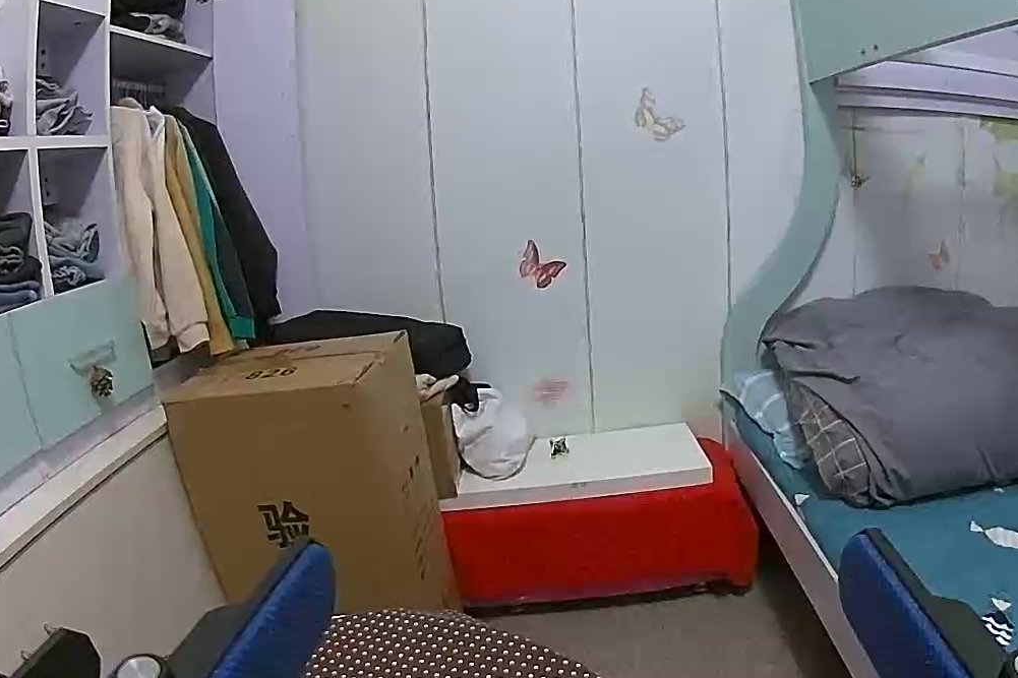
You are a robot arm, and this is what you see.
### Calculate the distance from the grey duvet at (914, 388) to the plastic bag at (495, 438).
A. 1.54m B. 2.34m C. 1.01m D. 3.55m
C

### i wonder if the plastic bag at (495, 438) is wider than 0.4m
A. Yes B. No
B

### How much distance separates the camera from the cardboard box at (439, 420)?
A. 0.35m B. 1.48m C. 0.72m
B

